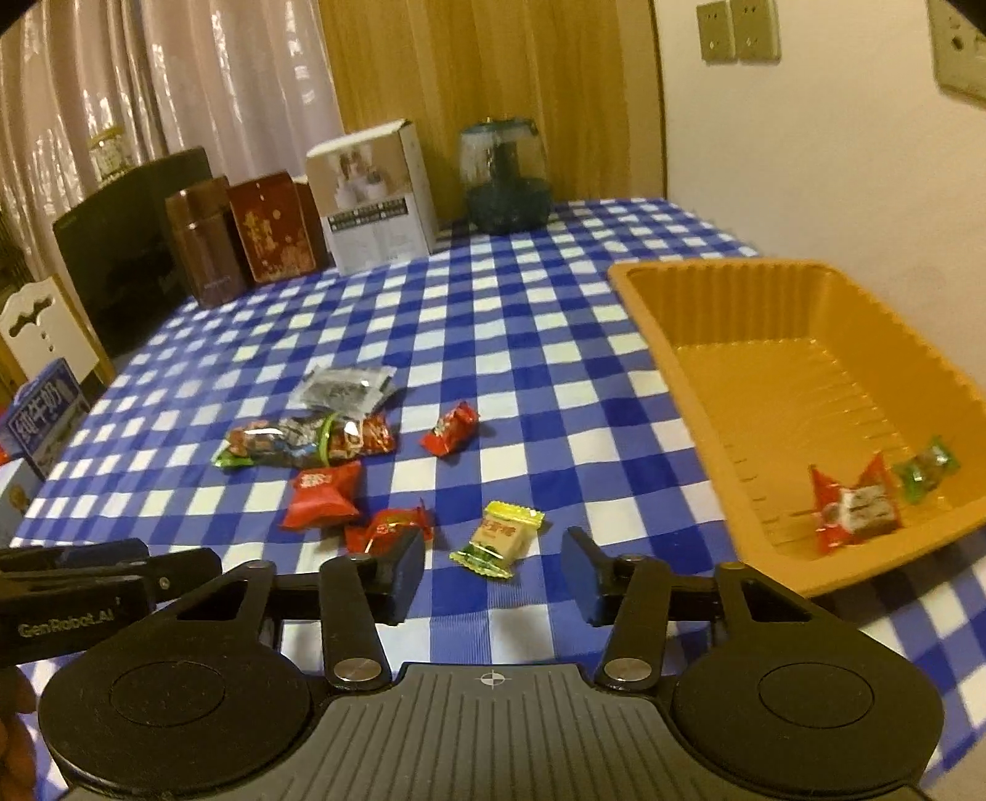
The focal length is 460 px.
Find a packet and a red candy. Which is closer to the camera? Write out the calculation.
Packet: pixel (508, 527), depth ≈ 22.8 cm
Red candy: pixel (456, 426), depth ≈ 28.7 cm
Depths: 22.8 < 28.7
Closer: packet
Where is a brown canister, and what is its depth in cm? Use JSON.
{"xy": [210, 248], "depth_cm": 55.7}
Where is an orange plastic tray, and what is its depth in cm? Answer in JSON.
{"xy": [786, 368], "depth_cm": 30.1}
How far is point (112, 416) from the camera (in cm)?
40.8
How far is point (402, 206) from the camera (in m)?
0.536
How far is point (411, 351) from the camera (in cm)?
39.8
